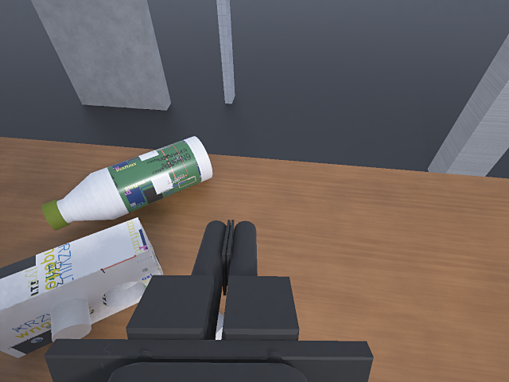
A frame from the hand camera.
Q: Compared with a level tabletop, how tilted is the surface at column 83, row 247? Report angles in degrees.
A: approximately 0 deg
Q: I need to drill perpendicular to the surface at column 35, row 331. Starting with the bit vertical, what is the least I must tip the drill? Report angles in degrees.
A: approximately 90 deg
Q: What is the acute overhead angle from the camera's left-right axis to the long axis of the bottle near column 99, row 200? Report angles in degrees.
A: approximately 33 deg
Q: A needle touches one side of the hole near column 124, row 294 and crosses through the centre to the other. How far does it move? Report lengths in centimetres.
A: approximately 4 centimeters
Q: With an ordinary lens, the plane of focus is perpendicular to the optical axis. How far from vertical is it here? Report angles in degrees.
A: approximately 47 deg
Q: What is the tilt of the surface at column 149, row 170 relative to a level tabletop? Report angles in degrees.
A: approximately 32 deg
